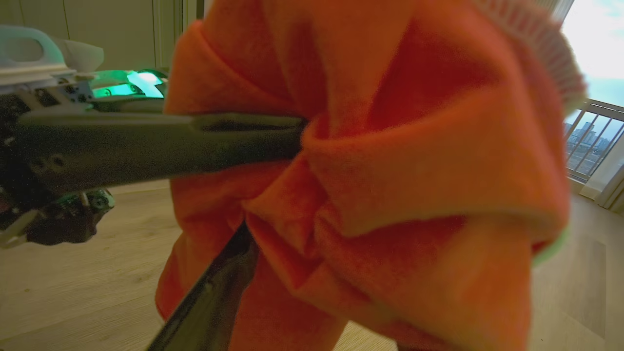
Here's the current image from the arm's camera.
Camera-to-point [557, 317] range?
83.7 cm
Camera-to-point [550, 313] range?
84.4 cm
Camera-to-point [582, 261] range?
127.9 cm
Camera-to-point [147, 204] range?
90.6 cm
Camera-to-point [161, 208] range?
91.4 cm
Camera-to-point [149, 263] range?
67.6 cm
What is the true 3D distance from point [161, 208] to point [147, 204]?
5.0 cm
